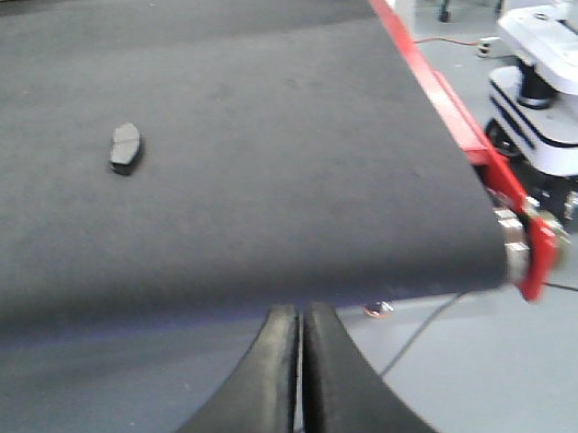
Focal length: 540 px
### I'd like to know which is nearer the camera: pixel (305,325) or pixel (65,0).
Pixel (305,325).

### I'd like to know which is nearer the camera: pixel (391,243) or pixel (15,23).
Pixel (391,243).

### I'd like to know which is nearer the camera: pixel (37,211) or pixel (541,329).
Pixel (37,211).

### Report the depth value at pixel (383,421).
Roughly 0.073 m.

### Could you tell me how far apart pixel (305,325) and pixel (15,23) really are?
Roughly 1.260 m.

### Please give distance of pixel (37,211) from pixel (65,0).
Roughly 0.826 m.

